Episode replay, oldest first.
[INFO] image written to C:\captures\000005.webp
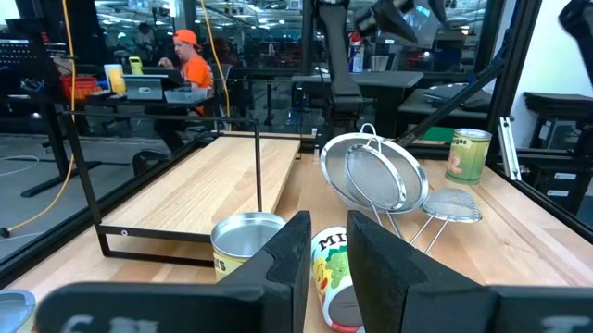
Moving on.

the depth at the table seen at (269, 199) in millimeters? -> 427
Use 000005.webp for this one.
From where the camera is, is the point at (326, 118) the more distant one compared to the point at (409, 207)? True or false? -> True
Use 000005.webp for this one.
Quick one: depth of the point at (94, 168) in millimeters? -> 2853
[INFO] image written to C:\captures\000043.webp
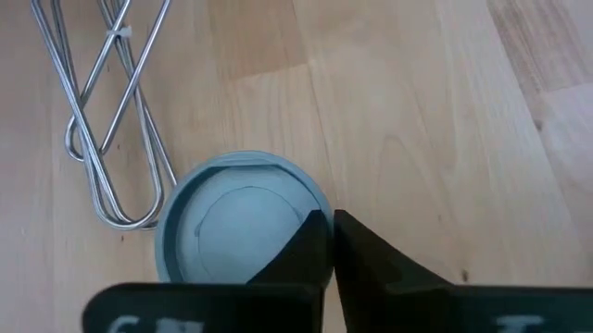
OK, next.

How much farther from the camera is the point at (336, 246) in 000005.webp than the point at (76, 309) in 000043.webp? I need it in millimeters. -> 161
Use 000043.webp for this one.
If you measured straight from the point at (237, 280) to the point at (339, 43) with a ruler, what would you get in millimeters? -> 121
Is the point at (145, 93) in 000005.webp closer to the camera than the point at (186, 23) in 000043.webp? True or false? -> False
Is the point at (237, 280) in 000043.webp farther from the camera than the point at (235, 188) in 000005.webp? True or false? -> False
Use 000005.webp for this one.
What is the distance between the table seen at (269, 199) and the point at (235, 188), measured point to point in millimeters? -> 62
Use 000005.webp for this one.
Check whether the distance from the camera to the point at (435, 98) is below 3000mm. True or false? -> True
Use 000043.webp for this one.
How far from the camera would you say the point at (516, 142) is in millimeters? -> 133
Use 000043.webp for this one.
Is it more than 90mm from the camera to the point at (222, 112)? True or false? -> True
